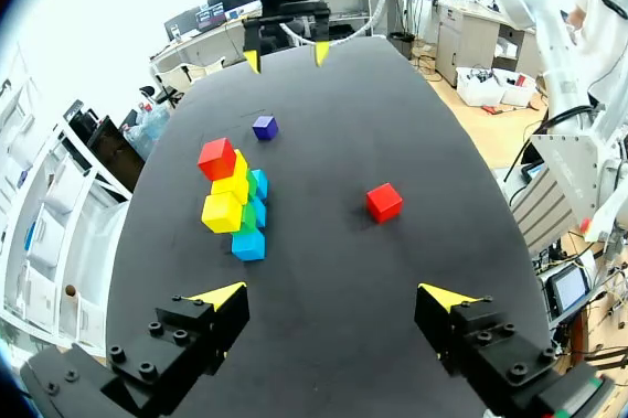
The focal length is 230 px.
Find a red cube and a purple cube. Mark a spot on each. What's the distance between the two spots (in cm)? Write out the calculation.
Red cube: pixel (384, 202), depth ≈ 26.2 cm
Purple cube: pixel (265, 126), depth ≈ 36.5 cm
Gap in the image plane ≈ 21.4 cm
Depth gap = 36.5 - 26.2 = 10.3 cm
Total distance = √(gap in the image plane² + depth gap²) = √(21.4² + 10.3²) = 23.7 cm
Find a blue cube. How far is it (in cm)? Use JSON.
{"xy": [247, 244], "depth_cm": 25.0}
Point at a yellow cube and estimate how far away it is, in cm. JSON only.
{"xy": [223, 207], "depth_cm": 21.1}
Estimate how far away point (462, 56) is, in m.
1.416
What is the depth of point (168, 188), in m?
0.371
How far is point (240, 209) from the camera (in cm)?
23.3
